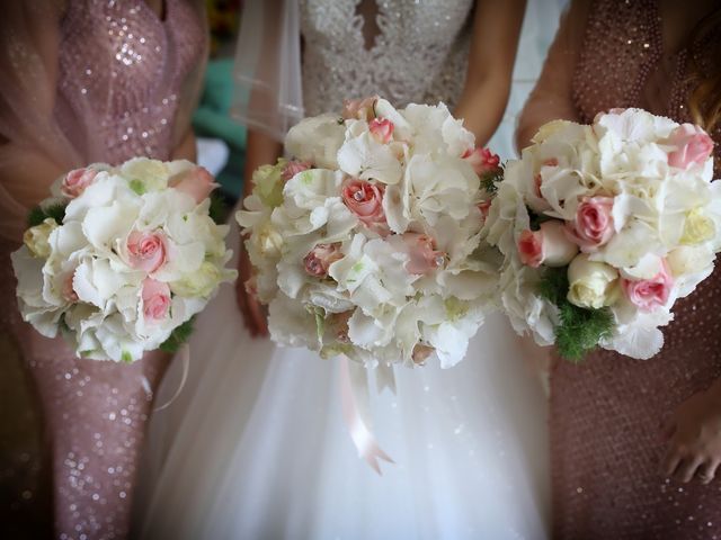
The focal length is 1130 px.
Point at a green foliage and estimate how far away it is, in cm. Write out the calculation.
Location: (573, 318)
Edges: (546, 269), (592, 350)
Size in pixels = sqrt((592 - 546)^2 + (350 - 269)^2) = 93 px
Physical size ≈ 8.4 cm
Distance = focal length * physical size / size in pixels = 1130 * 8.4 / 93 = 102.1 cm
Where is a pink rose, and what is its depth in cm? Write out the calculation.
Location: (546, 245)
Edges: (518, 248), (575, 244)
Size in pixels = sqrt((575 - 518)^2 + (248 - 244)^2) = 57 px
Physical size ≈ 5.0 cm
Distance = focal length * physical size / size in pixels = 1130 * 5.0 / 57 = 99.1 cm
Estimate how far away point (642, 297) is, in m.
0.979
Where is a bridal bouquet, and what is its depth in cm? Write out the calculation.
Location: (373, 235)
Edges: (359, 361), (386, 102)
Size in pixels = sqrt((386 - 359)^2 + (361 - 102)^2) = 260 px
Physical size ≈ 24.8 cm
Distance = focal length * physical size / size in pixels = 1130 * 24.8 / 260 = 107.8 cm
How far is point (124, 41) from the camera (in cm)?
148.4
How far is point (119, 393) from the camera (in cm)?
155.6
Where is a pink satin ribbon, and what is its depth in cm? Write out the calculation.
Location: (358, 419)
Edges: (340, 359), (379, 474)
Size in pixels = sqrt((379 - 340)^2 + (474 - 359)^2) = 121 px
Physical size ≈ 13.9 cm
Distance = focal length * physical size / size in pixels = 1130 * 13.9 / 121 = 129.8 cm
